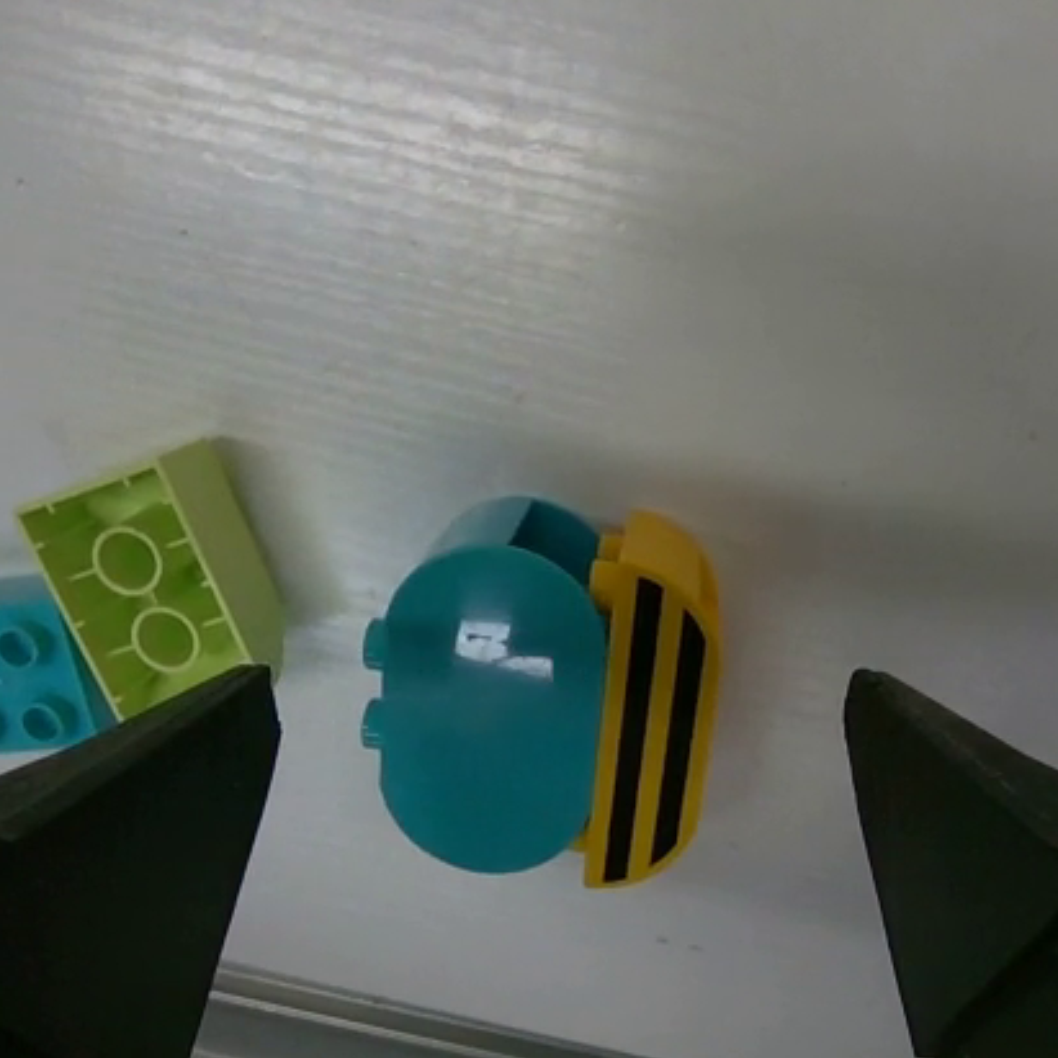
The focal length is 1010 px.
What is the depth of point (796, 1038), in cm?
22.7
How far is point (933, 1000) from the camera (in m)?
0.112
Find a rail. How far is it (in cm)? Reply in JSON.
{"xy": [420, 1038], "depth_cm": 24.2}
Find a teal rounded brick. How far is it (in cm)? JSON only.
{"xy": [485, 729], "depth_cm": 17.4}
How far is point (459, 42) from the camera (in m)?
0.168
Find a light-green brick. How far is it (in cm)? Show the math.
Location: (150, 575)
Opposite edges: (66, 619), (256, 546)
Span in pixels = √((256 − 66)² + (619 − 546)²) = 204 px
True span ≈ 3.6 cm
Distance = focal length × true span ÷ span in pixels = 1010 × 3.6 ÷ 204 = 17.8 cm
